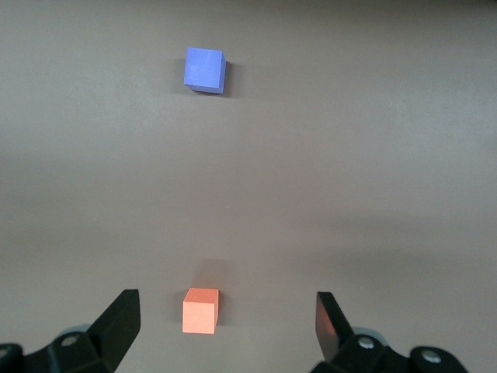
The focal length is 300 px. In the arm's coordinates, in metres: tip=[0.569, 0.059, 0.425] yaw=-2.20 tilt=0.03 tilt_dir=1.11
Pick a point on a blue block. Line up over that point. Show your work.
Blue block: pixel (204, 64)
Where the gripper would land: (249, 191)
Error right in the picture: about -0.071 m
Error up in the picture: about 0.224 m
Picture right, in the arm's axes = (cos(yaw), sin(yaw)) = (cos(-2.20), sin(-2.20)) = (-0.589, -0.808)
Picture up, in the arm's axes = (-sin(yaw), cos(yaw)) = (0.808, -0.589)
Move = error right * picture right + error up * picture up = -0.071 * (-0.589, -0.808) + 0.224 * (0.808, -0.589) = (0.223, -0.075) m
Goal = tip + move = (0.569, 0.059) + (0.223, -0.075) = (0.792, -0.016) m
Distance to move = sqrt(0.223^2 + (-0.075)^2) = 0.235 m
Lined up before moving (within 0.02 m)? 0.235 >= 0.02, so no
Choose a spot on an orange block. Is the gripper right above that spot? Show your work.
Orange block: pixel (200, 303)
Where the gripper would land: (249, 191)
Error right in the picture: about -0.093 m
Error up in the picture: about -0.207 m
Picture right, in the arm's axes = (cos(yaw), sin(yaw)) = (cos(-2.20), sin(-2.20)) = (-0.589, -0.808)
Picture up, in the arm's axes = (-sin(yaw), cos(yaw)) = (0.808, -0.589)
Move = error right * picture right + error up * picture up = -0.093 * (-0.589, -0.808) + (-0.207) * (0.808, -0.589) = (-0.112, 0.197) m
Goal = tip + move = (0.569, 0.059) + (-0.112, 0.197) = (0.457, 0.256) m
Distance to move = sqrt((-0.112)^2 + 0.197^2) = 0.227 m
Lined up (within 0.02 m)? 0.227 >= 0.02, so no
